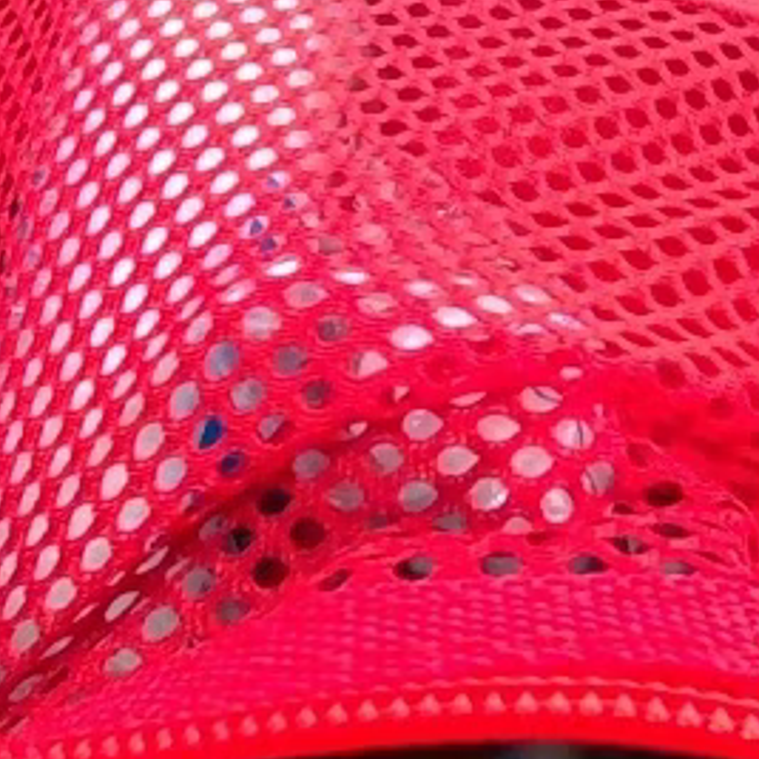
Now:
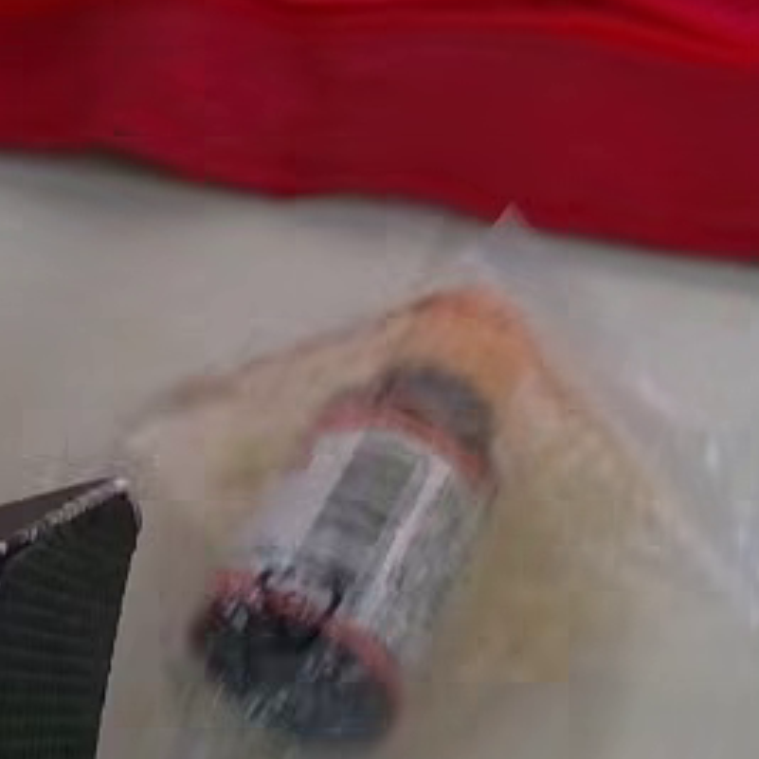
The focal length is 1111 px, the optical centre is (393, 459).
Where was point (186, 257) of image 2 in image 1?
out of view
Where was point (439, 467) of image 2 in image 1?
out of view
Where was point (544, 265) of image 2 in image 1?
out of view
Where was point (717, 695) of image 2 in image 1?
out of view
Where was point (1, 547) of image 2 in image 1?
on the gripper
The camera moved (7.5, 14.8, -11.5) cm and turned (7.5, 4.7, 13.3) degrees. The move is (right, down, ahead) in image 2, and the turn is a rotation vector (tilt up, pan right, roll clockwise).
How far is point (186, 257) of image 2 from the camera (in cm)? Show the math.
Same point in image 1: out of view, so can't triangulate
Depth by eye ≈ 17.2 cm
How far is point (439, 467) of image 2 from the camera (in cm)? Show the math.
Same point in image 1: out of view, so can't triangulate
Depth by eye ≈ 13.9 cm
